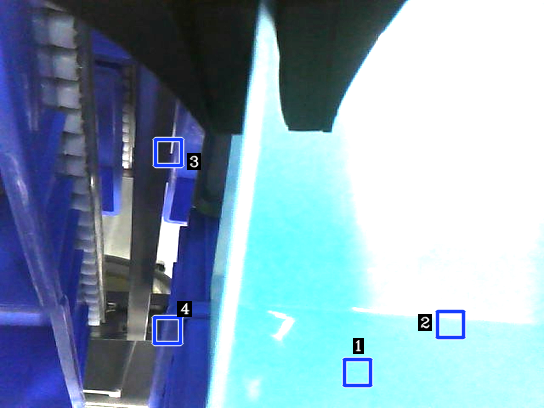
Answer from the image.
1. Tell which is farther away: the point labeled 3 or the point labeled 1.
The point labeled 3.
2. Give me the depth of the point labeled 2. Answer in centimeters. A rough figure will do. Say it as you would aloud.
Twenty-three centimetres.
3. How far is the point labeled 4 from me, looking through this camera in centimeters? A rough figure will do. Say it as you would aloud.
Forty-nine centimetres.
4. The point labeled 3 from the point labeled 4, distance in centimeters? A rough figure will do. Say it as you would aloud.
Twenty-one centimetres.
